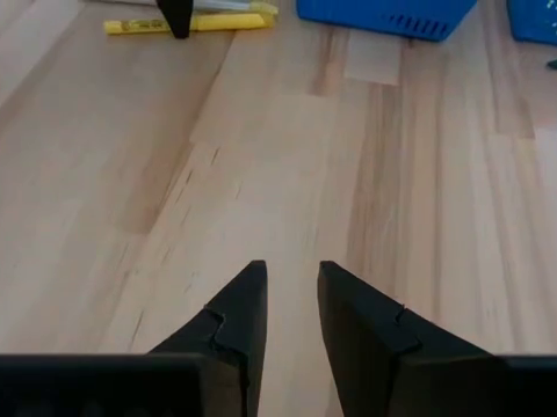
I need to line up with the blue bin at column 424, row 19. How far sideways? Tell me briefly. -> Just about 4.6 inches right.
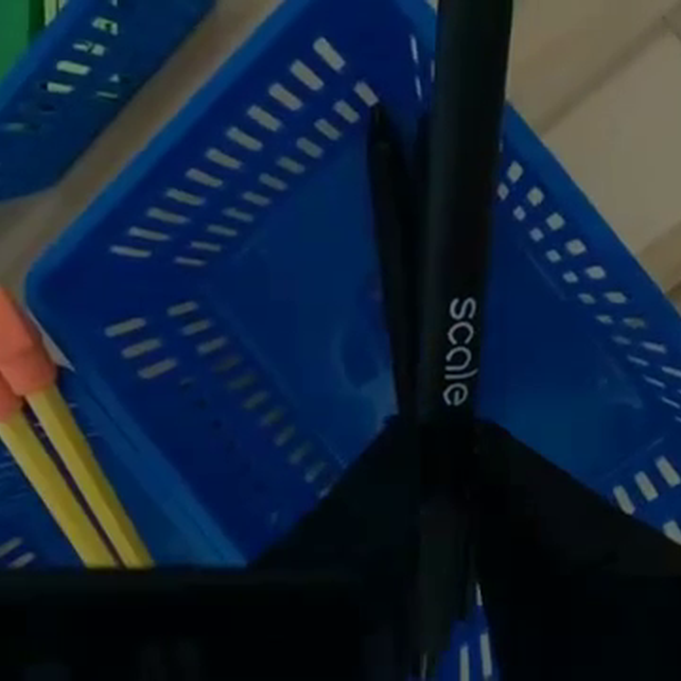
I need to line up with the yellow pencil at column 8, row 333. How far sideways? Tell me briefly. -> Just about 3.7 inches left.
